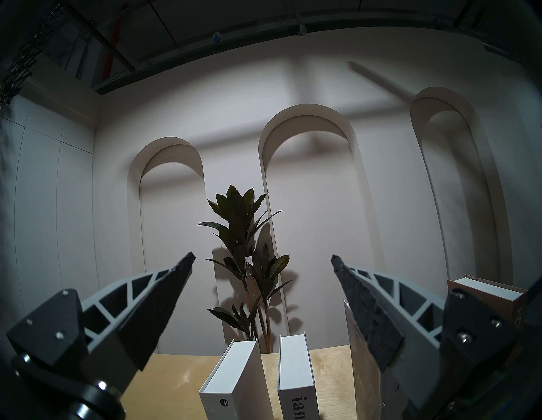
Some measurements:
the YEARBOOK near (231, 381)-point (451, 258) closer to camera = The YEARBOOK near (231, 381)
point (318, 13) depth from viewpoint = 2.75 m
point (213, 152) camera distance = 1.73 m
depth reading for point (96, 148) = 1.93 m
